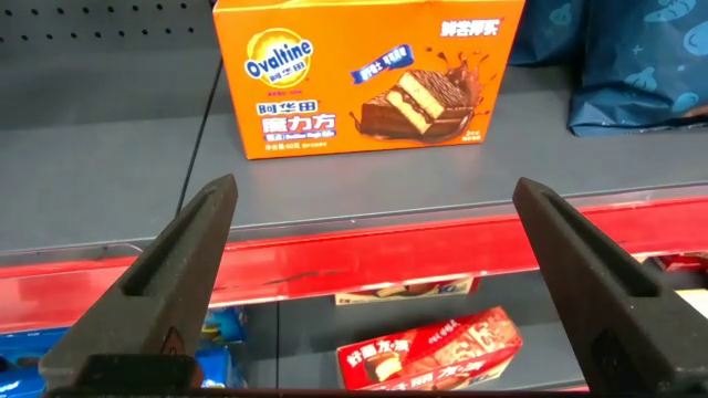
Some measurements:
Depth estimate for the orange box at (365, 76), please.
0.234 m
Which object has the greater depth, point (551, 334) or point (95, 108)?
Point (551, 334)
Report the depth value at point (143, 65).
0.380 m
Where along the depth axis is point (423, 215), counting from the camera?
0.226 m
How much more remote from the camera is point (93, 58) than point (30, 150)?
0.120 m
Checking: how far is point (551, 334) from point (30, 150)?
0.722 m
